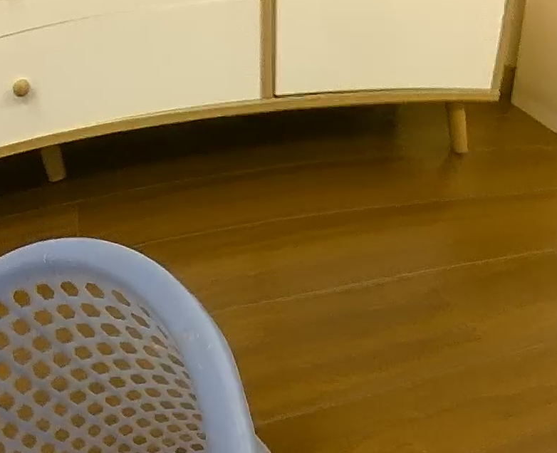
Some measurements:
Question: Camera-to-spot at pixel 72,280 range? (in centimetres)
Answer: 16.7 centimetres

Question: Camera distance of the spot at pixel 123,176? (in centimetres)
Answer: 77.7 centimetres

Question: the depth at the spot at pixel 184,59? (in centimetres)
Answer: 63.3 centimetres

